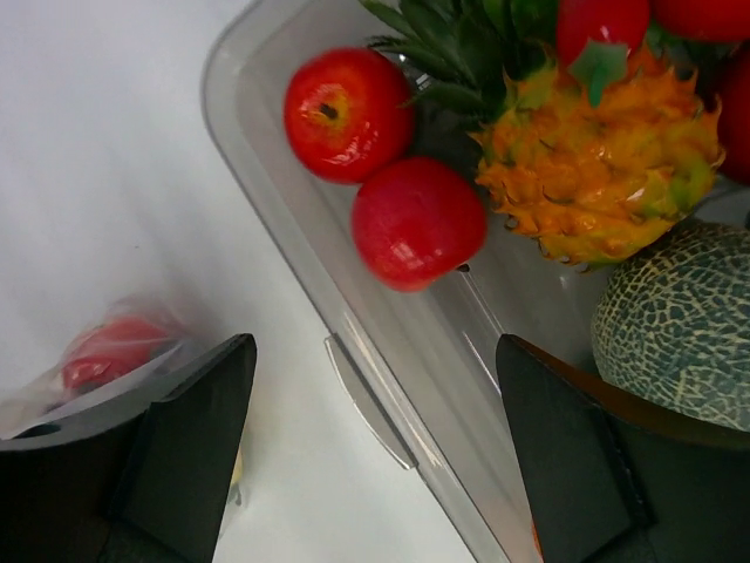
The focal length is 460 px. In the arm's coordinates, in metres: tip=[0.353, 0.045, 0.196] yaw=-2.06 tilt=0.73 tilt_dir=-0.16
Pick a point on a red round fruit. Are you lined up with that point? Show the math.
Red round fruit: at (347, 114)
Spot straight below the gripper: (436, 283)
Gap right in the picture ~ -0.047 m
Gap up in the picture ~ 0.093 m
Picture right, in the arm's axes = (cos(yaw), sin(yaw)) = (cos(-2.06), sin(-2.06)) = (-0.470, -0.883)
Picture up, in the arm's axes = (-sin(yaw), cos(yaw)) = (0.883, -0.470)
Move = gap right * picture right + gap up * picture up = -0.047 * (-0.470, -0.883) + 0.093 * (0.883, -0.470) = (0.104, -0.002) m
Target = tip + move = (0.353, 0.045) + (0.104, -0.002) = (0.457, 0.043) m
Distance to move = sqrt(0.104**2 + (-0.002)**2) = 0.104 m
Lined up (within 0.02 m)? 0.104 >= 0.02, so no
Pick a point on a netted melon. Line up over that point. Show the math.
Netted melon: at (670, 327)
Spot straight below the gripper: (436, 283)
Gap right in the picture ~ 0.108 m
Gap up in the picture ~ -0.008 m
Picture right, in the arm's axes = (cos(yaw), sin(yaw)) = (cos(-2.06), sin(-2.06)) = (-0.470, -0.883)
Picture up, in the arm's axes = (-sin(yaw), cos(yaw)) = (0.883, -0.470)
Move = gap right * picture right + gap up * picture up = 0.108 * (-0.470, -0.883) + (-0.008) * (0.883, -0.470) = (-0.058, -0.092) m
Target = tip + move = (0.353, 0.045) + (-0.058, -0.092) = (0.295, -0.047) m
Distance to move = sqrt((-0.058)**2 + (-0.092)**2) = 0.109 m
Lined up before moving (within 0.02 m)? 0.109 >= 0.02, so no
